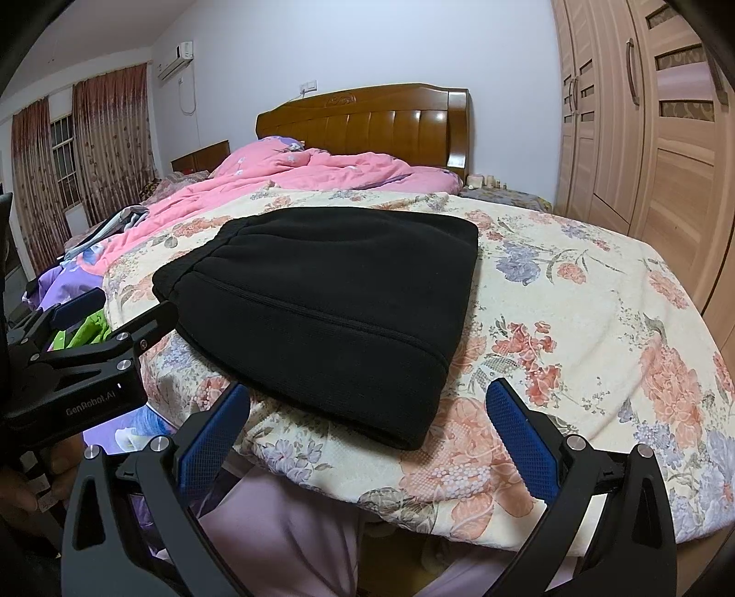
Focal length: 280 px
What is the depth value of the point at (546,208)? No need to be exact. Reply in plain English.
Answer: The depth is 1.4m.
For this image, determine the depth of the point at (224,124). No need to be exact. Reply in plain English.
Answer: 2.2m or so.
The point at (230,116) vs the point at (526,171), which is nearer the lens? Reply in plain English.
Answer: The point at (526,171).
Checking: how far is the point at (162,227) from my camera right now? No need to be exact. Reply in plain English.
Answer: 0.8m, roughly.
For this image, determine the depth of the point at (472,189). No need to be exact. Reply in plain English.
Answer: About 1.5m.
